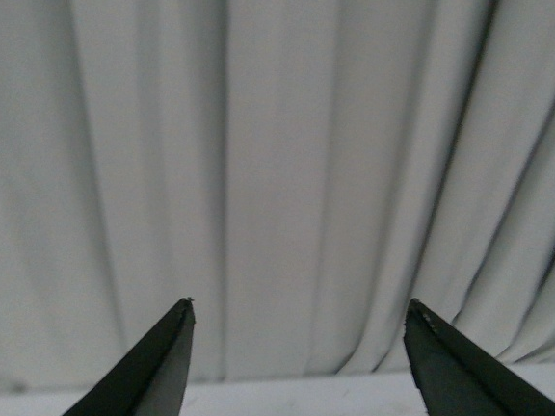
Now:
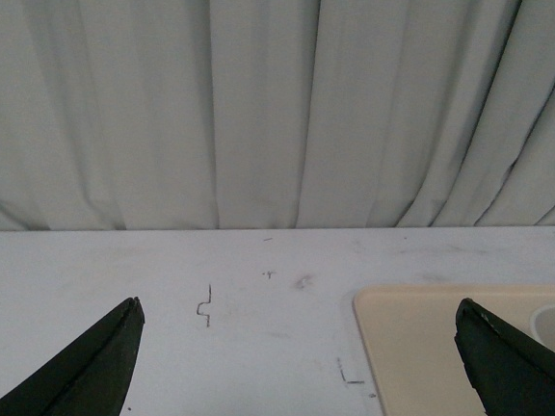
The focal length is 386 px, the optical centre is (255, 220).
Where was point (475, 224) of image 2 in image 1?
hidden
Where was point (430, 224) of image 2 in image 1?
[374, 372]
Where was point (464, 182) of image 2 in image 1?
hidden
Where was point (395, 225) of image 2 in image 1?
[336, 373]
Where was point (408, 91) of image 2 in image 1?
[335, 254]
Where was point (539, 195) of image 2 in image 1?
[487, 344]
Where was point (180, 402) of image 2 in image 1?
out of view
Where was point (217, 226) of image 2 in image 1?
hidden
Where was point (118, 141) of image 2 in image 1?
[0, 312]
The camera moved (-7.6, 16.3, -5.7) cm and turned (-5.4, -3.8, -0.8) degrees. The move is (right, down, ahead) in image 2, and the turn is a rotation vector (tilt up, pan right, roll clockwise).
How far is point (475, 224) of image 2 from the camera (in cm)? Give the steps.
Match in image 1: hidden, so can't triangulate
Estimated depth ≈ 62.3 cm
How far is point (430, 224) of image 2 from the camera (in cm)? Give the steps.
Match in image 1: (374, 372)
Lens distortion: small
With the camera's turn undone = (374, 372) rotated by (5.4, 3.8, 0.8) degrees = (396, 336)
Shift in y = 336 - 224 = 112 px
Pixels from centre = 336 - 220 = 116 px
Depth = (focal length * move down - pixels from centre * move ahead) / shift = (386 * 16.3 - 116 * (-5.7)) / 112 = (6291.8 - (-661.2)) / 112 = 6953 / 112 = 62.1 cm
